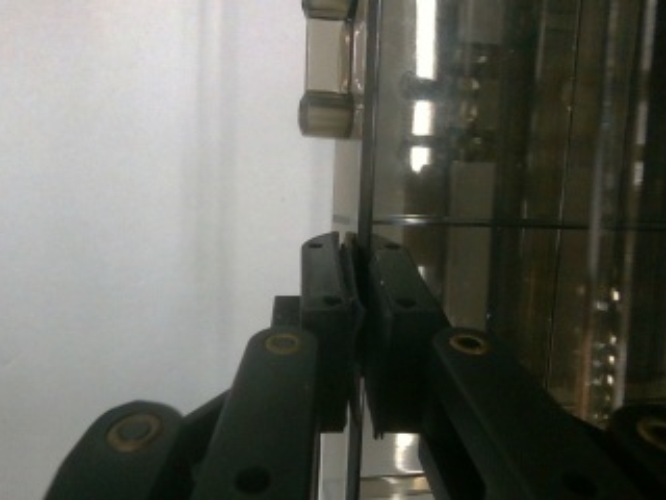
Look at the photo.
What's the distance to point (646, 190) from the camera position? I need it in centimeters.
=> 19 centimeters
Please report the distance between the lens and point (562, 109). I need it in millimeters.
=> 188 millimeters
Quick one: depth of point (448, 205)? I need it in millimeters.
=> 184 millimeters
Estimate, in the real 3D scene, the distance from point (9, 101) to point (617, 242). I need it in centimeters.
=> 25 centimeters
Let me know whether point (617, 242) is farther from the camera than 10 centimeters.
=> Yes
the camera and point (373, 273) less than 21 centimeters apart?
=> Yes
